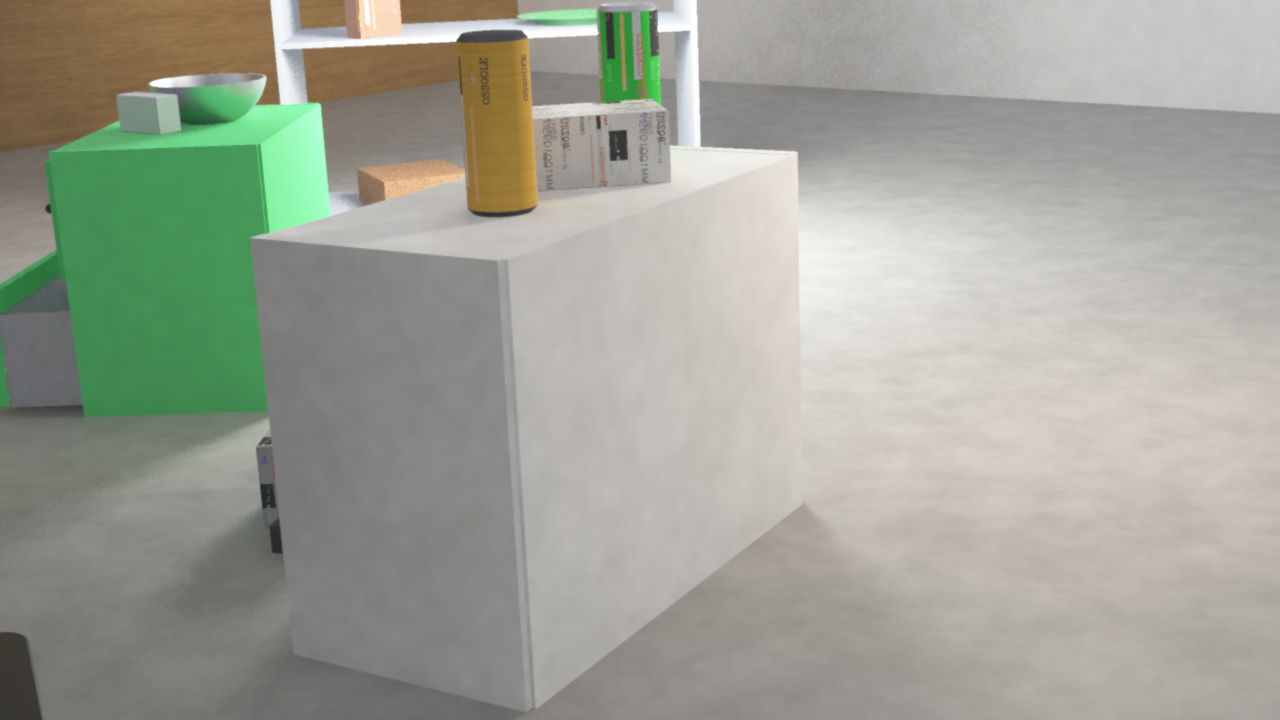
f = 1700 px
What distance separates the bowl at pixel (214, 97) from the camera?
[a] 2.9 m [b] 2.0 m [c] 1.4 m [d] 1.0 m
b
What distance separates the can at pixel (497, 122) from the camera?
[a] 2.0 m [b] 3.1 m [c] 1.2 m
c
What distance separates the block at pixel (148, 113) from the camera?
[a] 2.0 m [b] 0.9 m [c] 1.3 m
a
What distance separates the point at (407, 604) from the camera?
[a] 1.2 m [b] 0.7 m
a
What distance separates the point at (262, 47) from the camera?
[a] 6.4 m [b] 4.6 m
b
What distance separates the box at pixel (601, 144) from the camera?
[a] 4.0 m [b] 1.4 m [c] 2.3 m [d] 6.9 m
b
Looking at this photo, what's the depth of the point at (704, 242)?
[a] 2.7 m [b] 1.4 m [c] 3.9 m [d] 1.9 m
b
